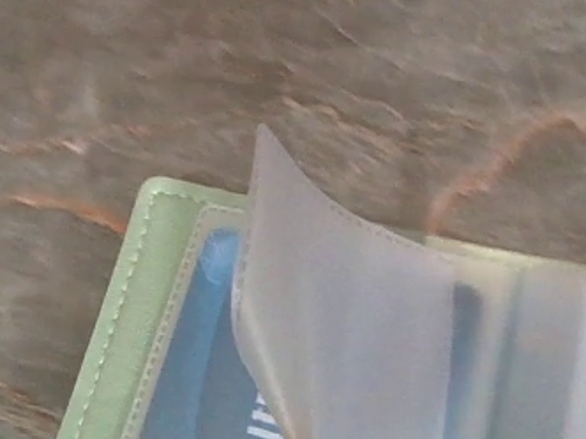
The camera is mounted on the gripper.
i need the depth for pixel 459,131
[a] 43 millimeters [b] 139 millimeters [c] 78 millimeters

b

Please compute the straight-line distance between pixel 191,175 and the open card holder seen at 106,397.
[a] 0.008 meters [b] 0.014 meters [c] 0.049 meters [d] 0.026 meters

c

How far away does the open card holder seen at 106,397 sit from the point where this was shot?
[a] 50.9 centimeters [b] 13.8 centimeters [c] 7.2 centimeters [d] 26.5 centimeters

b

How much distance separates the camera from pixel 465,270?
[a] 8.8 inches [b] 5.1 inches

b

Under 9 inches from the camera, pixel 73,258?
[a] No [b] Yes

b

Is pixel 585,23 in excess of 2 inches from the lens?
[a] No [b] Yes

b

